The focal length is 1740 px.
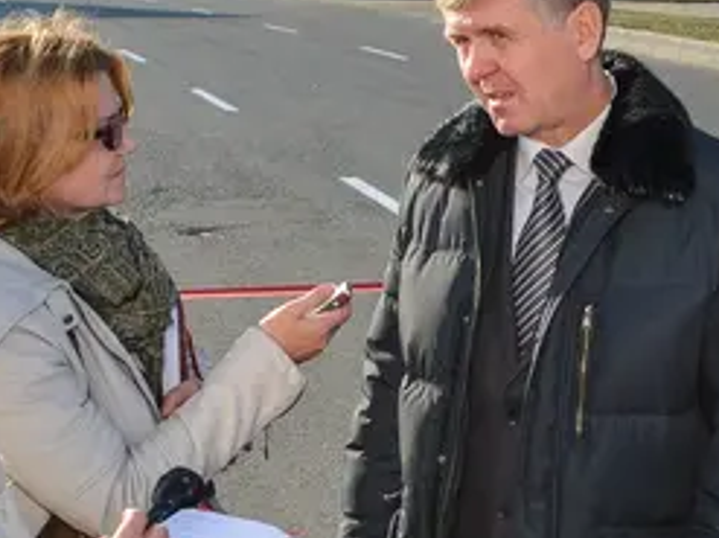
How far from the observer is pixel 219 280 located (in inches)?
383

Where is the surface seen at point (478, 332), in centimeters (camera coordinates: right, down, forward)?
(18, 10, 268)

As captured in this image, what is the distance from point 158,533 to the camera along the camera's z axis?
81.1 inches

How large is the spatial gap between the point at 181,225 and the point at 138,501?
29.5ft

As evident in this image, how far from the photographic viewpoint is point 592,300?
2.56 metres

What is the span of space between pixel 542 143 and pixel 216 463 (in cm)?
72

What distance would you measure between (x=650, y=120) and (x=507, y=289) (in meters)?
0.34

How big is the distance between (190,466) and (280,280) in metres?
7.00

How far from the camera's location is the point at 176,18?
33.0m

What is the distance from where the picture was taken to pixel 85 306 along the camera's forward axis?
2.69 metres

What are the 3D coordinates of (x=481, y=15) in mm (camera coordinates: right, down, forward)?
(192, -394, 2750)

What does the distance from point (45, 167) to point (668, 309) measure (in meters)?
0.96

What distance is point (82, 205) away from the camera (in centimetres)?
273

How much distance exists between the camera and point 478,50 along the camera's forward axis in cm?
274

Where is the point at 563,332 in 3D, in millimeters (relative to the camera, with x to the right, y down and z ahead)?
(301, 94, 2557)

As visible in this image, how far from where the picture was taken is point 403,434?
281cm

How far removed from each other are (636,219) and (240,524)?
29.0 inches

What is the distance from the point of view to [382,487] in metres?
2.96
